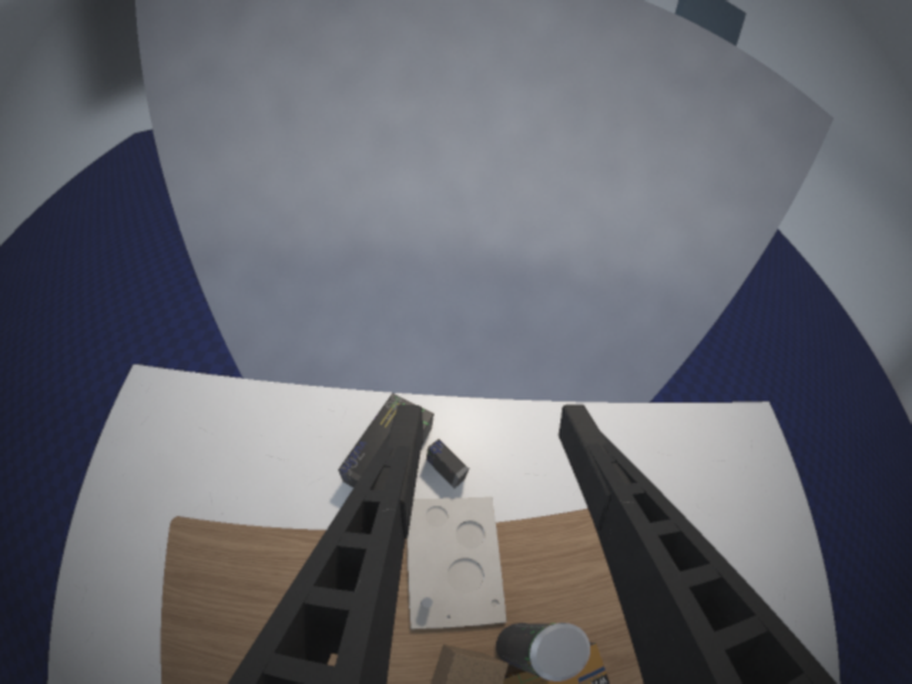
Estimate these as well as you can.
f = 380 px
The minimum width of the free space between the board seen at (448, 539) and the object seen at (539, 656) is 0.6 cm.
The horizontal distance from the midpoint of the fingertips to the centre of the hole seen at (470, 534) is 6.6 cm.
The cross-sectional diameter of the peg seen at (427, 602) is 1.2 cm.
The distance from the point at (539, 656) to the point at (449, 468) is 23.9 cm.
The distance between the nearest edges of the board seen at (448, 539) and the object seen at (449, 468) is 1.5 cm.
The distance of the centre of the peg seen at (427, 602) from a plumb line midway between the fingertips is 4.2 cm.
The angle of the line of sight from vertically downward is 42 deg.
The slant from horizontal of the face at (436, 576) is 0 deg.
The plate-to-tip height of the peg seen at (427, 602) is 2.5 cm.
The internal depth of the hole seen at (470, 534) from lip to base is 0.6 cm.
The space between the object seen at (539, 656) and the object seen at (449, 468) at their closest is 18.3 cm.
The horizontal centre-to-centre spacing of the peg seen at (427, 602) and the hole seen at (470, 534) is 9.8 cm.
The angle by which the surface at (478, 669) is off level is 0 deg.
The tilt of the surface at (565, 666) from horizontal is 0 deg.
